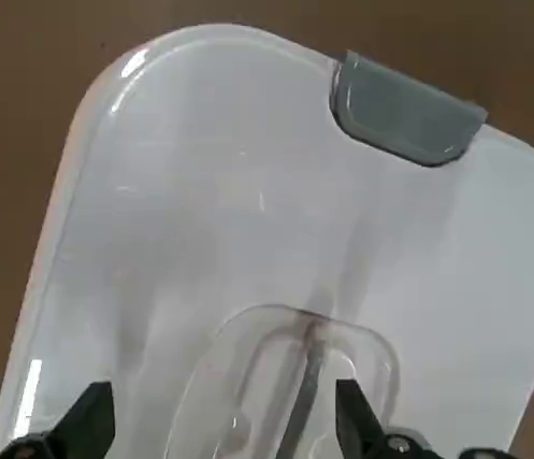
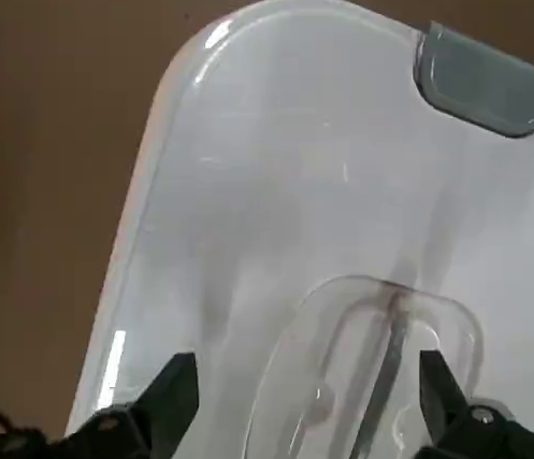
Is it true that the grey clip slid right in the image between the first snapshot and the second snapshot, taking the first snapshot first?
yes
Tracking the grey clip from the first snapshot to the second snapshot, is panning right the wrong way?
no
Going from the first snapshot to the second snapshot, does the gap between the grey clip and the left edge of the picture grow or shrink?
grow
